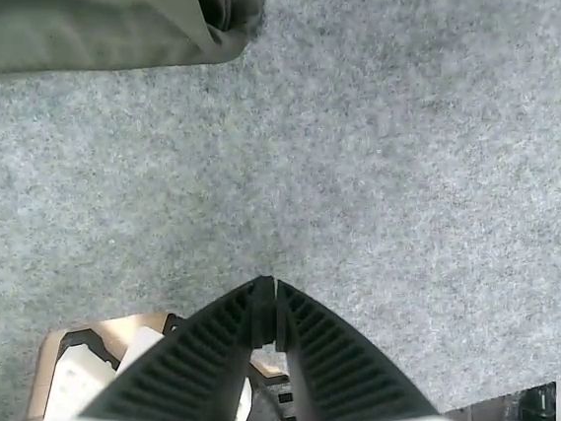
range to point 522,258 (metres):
0.229
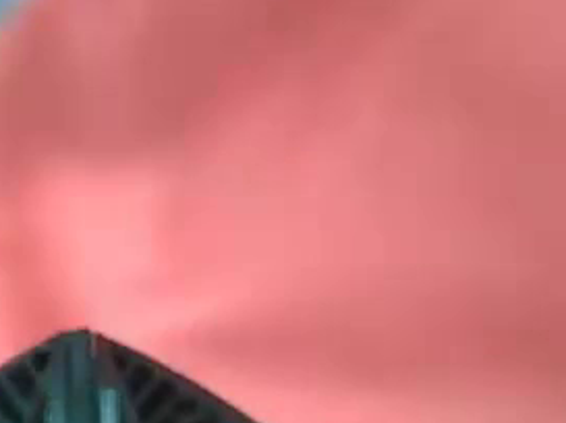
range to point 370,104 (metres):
0.164
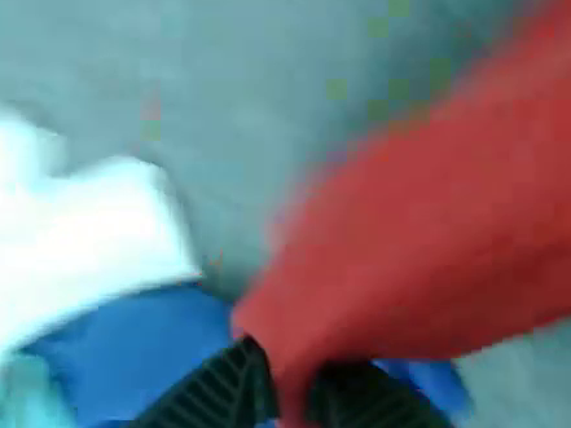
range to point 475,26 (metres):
0.266
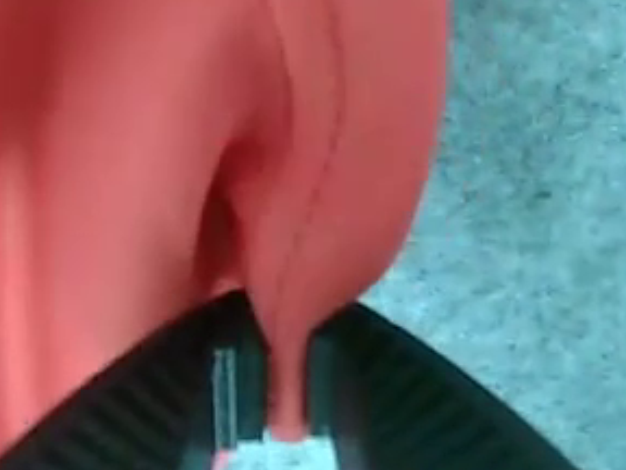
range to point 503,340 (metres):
0.194
